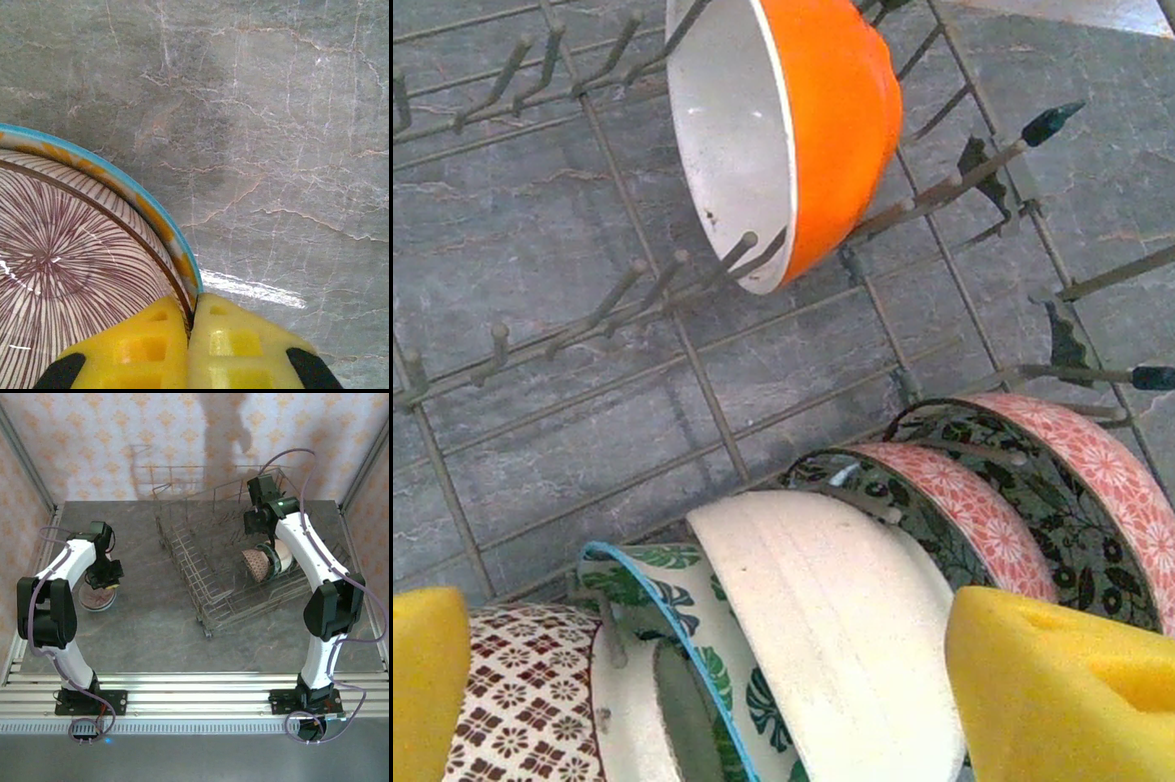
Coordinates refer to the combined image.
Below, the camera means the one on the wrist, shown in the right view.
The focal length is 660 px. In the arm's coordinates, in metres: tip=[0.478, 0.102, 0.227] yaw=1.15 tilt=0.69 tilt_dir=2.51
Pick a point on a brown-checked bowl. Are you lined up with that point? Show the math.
Brown-checked bowl: at (524, 706)
Spot straight below the gripper: (649, 569)
Offset right in the image: about -0.033 m
Offset up in the image: about -0.032 m
Image right, in the arm's axes = (cos(yaw), sin(yaw)) = (cos(1.15), sin(1.15)) = (0.408, 0.913)
Image up, in the arm's axes = (-sin(yaw), cos(yaw)) = (-0.913, 0.408)
Move = offset right * image right + offset up * image up = -0.033 * (0.408, 0.913) + (-0.032) * (-0.913, 0.408) = (0.016, -0.043) m
New position = tip + move = (0.478, 0.102) + (0.016, -0.043) = (0.494, 0.059) m
Distance to move = sqrt(0.016^2 + (-0.043)^2) = 0.046 m
Lined up (within 0.02 m)? 0.046 >= 0.02, so no
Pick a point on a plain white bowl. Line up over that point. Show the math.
Plain white bowl: at (836, 638)
Spot straight below the gripper: (649, 569)
Offset right in the image: about 0.045 m
Offset up in the image: about -0.016 m
Image right, in the arm's axes = (cos(yaw), sin(yaw)) = (cos(1.15), sin(1.15)) = (0.408, 0.913)
Image up, in the arm's axes = (-sin(yaw), cos(yaw)) = (-0.913, 0.408)
Move = offset right * image right + offset up * image up = 0.045 * (0.408, 0.913) + (-0.016) * (-0.913, 0.408) = (0.033, 0.035) m
New position = tip + move = (0.478, 0.102) + (0.033, 0.035) = (0.511, 0.137) m
Distance to move = sqrt(0.033^2 + 0.035^2) = 0.048 m
Already lined up (within 0.02 m)? 0.048 >= 0.02, so no
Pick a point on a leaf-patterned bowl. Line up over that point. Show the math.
Leaf-patterned bowl: at (701, 638)
Spot straight below the gripper: (649, 569)
Offset right in the image: about 0.012 m
Offset up in the image: about -0.017 m
Image right, in the arm's axes = (cos(yaw), sin(yaw)) = (cos(1.15), sin(1.15)) = (0.408, 0.913)
Image up, in the arm's axes = (-sin(yaw), cos(yaw)) = (-0.913, 0.408)
Move = offset right * image right + offset up * image up = 0.012 * (0.408, 0.913) + (-0.017) * (-0.913, 0.408) = (0.020, 0.004) m
New position = tip + move = (0.478, 0.102) + (0.020, 0.004) = (0.498, 0.106) m
Distance to move = sqrt(0.020^2 + 0.004^2) = 0.02040 m
Already lined up (within 0.02 m)? 0.02040 >= 0.02, so no
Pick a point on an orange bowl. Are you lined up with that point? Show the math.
Orange bowl: at (793, 115)
Spot straight below the gripper: (649, 569)
Offset right in the image: about 0.033 m
Offset up in the image: about 0.121 m
Image right, in the arm's axes = (cos(yaw), sin(yaw)) = (cos(1.15), sin(1.15)) = (0.408, 0.913)
Image up, in the arm's axes = (-sin(yaw), cos(yaw)) = (-0.913, 0.408)
Move = offset right * image right + offset up * image up = 0.033 * (0.408, 0.913) + 0.121 * (-0.913, 0.408) = (-0.097, 0.079) m
New position = tip + move = (0.478, 0.102) + (-0.097, 0.079) = (0.381, 0.181) m
Distance to move = sqrt((-0.097)^2 + 0.079^2) = 0.125 m
Lined up (within 0.02 m)? 0.125 >= 0.02, so no
